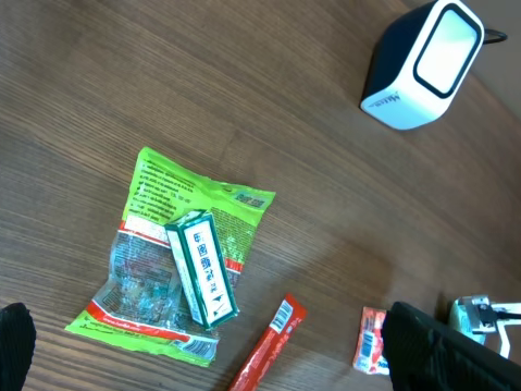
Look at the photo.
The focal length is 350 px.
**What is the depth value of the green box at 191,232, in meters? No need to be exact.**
~0.28 m

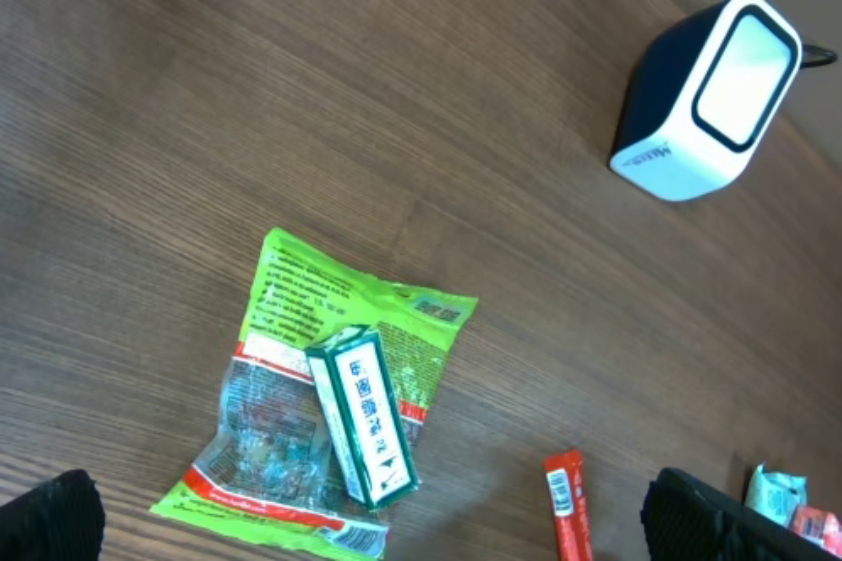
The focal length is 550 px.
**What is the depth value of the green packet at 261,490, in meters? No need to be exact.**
~0.28 m

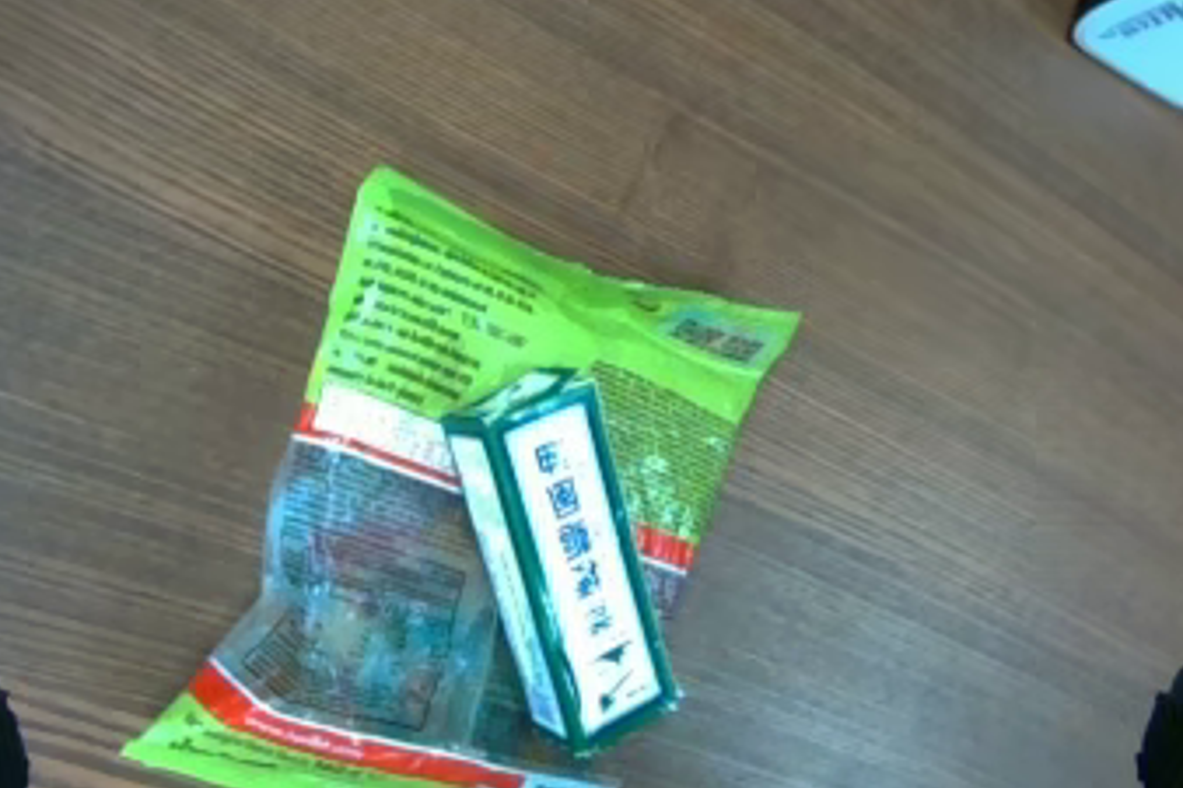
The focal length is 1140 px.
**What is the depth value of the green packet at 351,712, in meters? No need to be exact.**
~0.28 m

